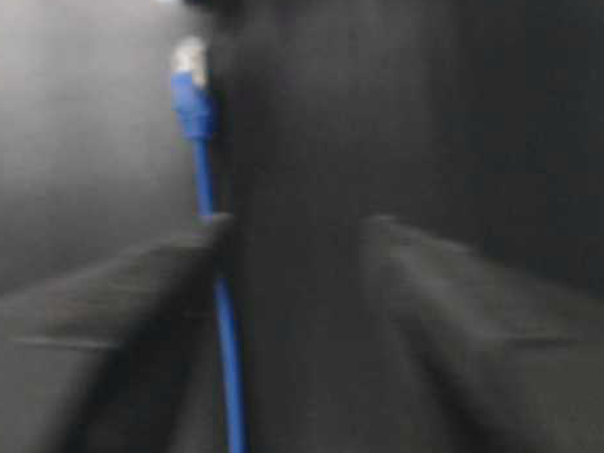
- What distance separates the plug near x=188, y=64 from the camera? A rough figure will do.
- Somewhere near 30 cm.
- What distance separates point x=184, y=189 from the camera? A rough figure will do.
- Somewhere near 30 cm.
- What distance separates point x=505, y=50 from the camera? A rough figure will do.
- Somewhere near 31 cm.
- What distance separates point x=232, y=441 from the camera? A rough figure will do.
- Somewhere near 28 cm.
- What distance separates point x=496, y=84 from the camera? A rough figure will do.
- Somewhere near 30 cm.
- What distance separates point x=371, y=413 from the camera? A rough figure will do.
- Somewhere near 28 cm.
